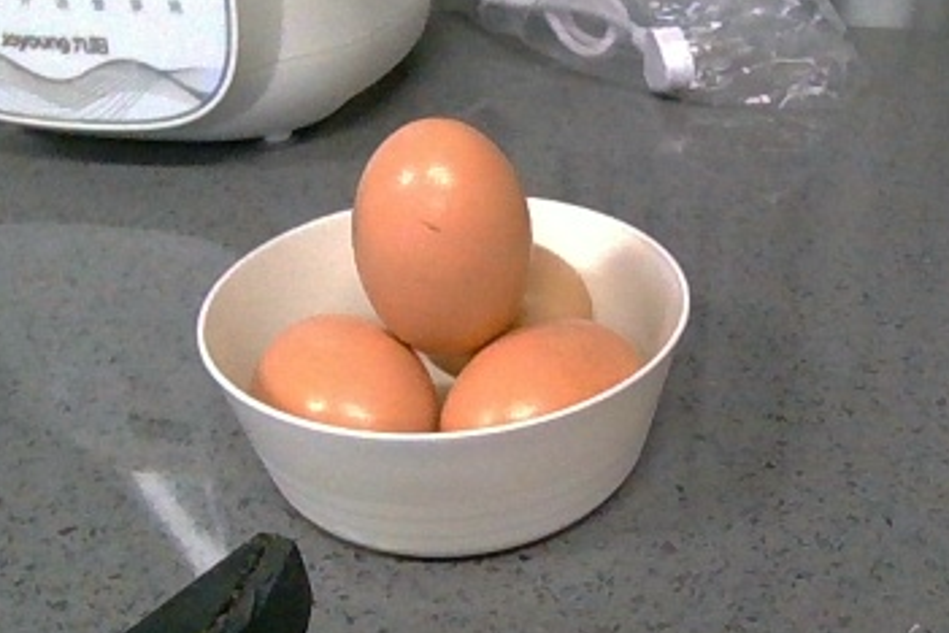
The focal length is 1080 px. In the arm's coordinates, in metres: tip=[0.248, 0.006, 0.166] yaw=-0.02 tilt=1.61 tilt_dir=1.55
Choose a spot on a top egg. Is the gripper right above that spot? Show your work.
Top egg: pixel (444, 239)
Where the gripper would land: below the image
Offset right in the image ≈ -0.052 m
Offset up in the image ≈ 0.146 m
Image right, in the arm's axes = (cos(yaw), sin(yaw)) = (cos(-0.02), sin(-0.02)) = (1.000, -0.020)
Image up, in the arm's axes = (-sin(yaw), cos(yaw)) = (0.020, 1.000)
Move = offset right * image right + offset up * image up = -0.052 * (1.000, -0.020) + 0.146 * (0.020, 1.000) = (-0.049, 0.147) m
Goal = tip + move = (0.248, 0.006) + (-0.049, 0.147) = (0.199, 0.153) m
Distance to move = sqrt((-0.049)^2 + 0.147^2) = 0.155 m
Lined up (within 0.02 m)? 0.155 >= 0.02, so no
